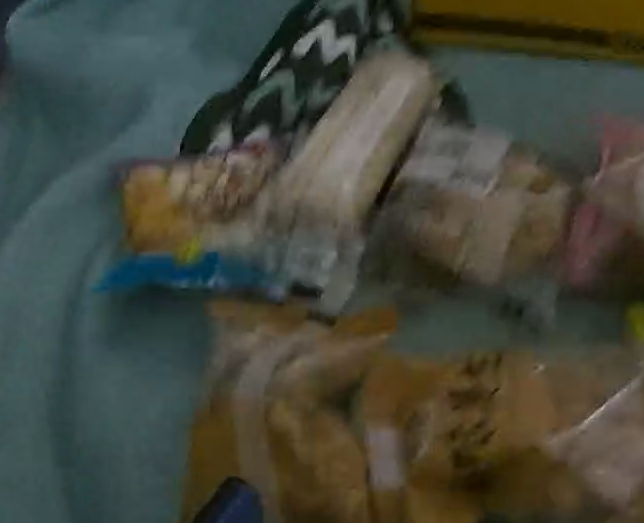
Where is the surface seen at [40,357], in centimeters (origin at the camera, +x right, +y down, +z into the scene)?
(-10.1, 3.0, 20.0)

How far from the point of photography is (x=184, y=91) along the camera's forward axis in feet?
0.858

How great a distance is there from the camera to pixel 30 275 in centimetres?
21.6

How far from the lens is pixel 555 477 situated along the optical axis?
13.5 cm

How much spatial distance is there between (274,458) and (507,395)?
0.062 m

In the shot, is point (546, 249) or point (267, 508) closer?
point (267, 508)

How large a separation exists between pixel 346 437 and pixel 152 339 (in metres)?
0.080

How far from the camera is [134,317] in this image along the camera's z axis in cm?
20.5

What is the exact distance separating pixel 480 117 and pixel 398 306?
98 millimetres

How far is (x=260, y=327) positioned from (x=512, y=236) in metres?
0.081

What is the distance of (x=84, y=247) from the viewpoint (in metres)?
0.220

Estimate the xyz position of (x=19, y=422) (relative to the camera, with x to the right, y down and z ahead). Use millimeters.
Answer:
(-107, 50, 188)

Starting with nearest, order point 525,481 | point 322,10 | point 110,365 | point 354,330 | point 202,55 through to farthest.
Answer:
point 525,481 → point 354,330 → point 110,365 → point 322,10 → point 202,55

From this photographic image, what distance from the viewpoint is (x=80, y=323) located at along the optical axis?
20.5 centimetres

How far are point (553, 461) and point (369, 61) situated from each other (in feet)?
0.561

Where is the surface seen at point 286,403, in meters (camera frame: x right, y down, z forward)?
(-0.010, 0.036, 0.158)

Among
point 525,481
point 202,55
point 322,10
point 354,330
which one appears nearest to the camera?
point 525,481

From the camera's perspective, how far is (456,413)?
5.98 inches

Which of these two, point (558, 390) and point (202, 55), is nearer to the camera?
point (558, 390)

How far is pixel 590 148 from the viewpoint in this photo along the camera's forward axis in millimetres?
227

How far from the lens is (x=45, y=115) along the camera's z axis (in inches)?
10.58

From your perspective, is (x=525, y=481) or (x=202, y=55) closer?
(x=525, y=481)

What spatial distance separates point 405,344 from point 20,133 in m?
0.213
